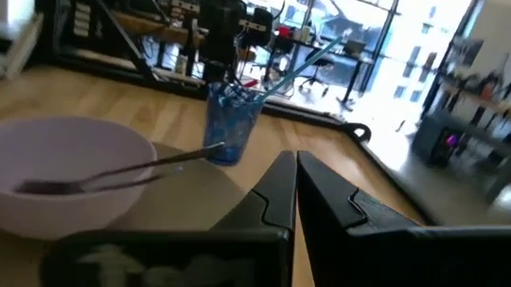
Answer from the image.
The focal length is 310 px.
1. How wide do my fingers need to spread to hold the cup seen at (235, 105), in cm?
7.0 cm
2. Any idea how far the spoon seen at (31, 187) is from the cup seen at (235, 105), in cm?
24.4 cm
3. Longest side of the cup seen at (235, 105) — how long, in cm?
12.9 cm
